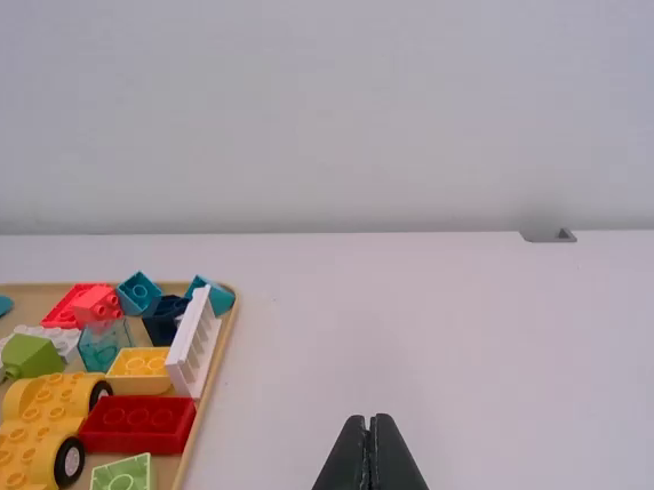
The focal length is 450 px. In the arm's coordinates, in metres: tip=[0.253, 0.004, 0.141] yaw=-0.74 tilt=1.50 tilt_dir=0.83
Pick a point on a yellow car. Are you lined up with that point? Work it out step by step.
Yellow car: at (34, 433)
Going straight down, the gripper lands: below the picture
Offset right in the picture ~ -0.210 m
Offset up in the picture ~ 0.129 m
Picture right, in the arm's axes = (cos(yaw), sin(yaw)) = (cos(-0.74), sin(-0.74)) = (0.738, -0.674)
Picture up, in the arm's axes = (-sin(yaw), cos(yaw)) = (0.674, 0.738)
Move = offset right * picture right + offset up * picture up = -0.210 * (0.738, -0.674) + 0.129 * (0.674, 0.738) = (-0.068, 0.237) m
Goal = tip + move = (0.253, 0.004) + (-0.068, 0.237) = (0.185, 0.241) m
Length of the move = sqrt((-0.068)**2 + 0.237**2) = 0.247 m
Lined up (within 0.02 m)? 0.247 >= 0.02, so no
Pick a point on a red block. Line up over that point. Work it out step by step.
Red block: at (138, 424)
Going straight down, the gripper lands: below the picture
Offset right in the picture ~ -0.147 m
Offset up in the picture ~ 0.137 m
Picture right, in the arm's axes = (cos(yaw), sin(yaw)) = (cos(-0.74), sin(-0.74)) = (0.738, -0.674)
Picture up, in the arm's axes = (-sin(yaw), cos(yaw)) = (0.674, 0.738)
Move = offset right * picture right + offset up * picture up = -0.147 * (0.738, -0.674) + 0.137 * (0.674, 0.738) = (-0.016, 0.200) m
Goal = tip + move = (0.253, 0.004) + (-0.016, 0.200) = (0.237, 0.204) m
Length of the move = sqrt((-0.016)**2 + 0.200**2) = 0.201 m
Lined up to begin with (within 0.02 m)? 0.201 >= 0.02, so no
